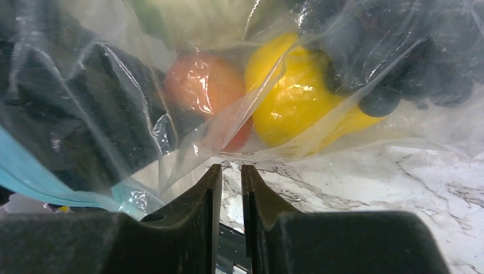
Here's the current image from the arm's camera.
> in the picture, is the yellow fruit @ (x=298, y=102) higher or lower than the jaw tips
higher
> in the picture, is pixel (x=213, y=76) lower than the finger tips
no
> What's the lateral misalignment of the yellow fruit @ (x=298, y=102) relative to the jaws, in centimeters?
3.5 centimeters right
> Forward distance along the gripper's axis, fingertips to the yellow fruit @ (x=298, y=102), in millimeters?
approx. 14 millimeters
